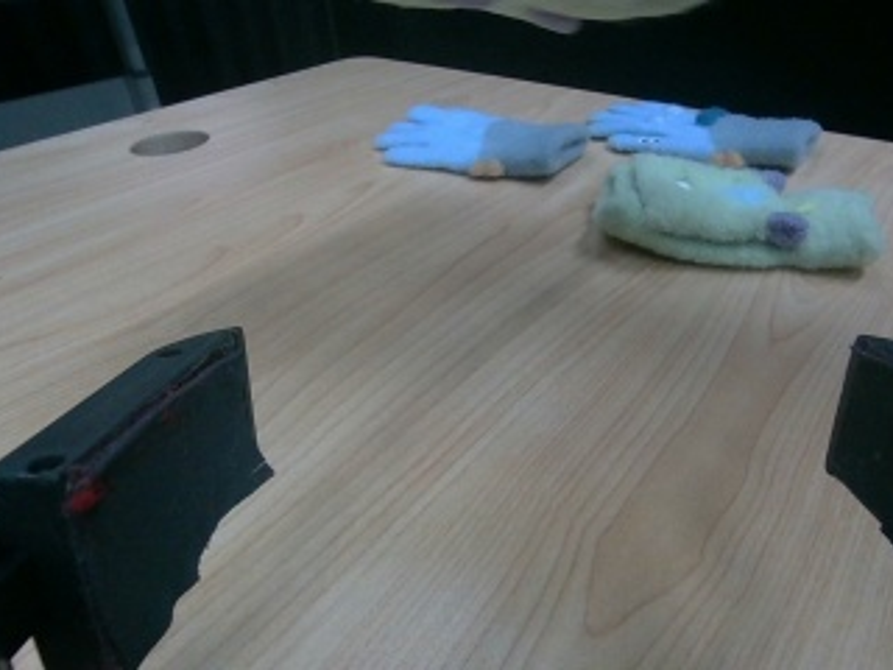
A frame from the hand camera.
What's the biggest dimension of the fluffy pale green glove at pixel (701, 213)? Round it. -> 11 cm.
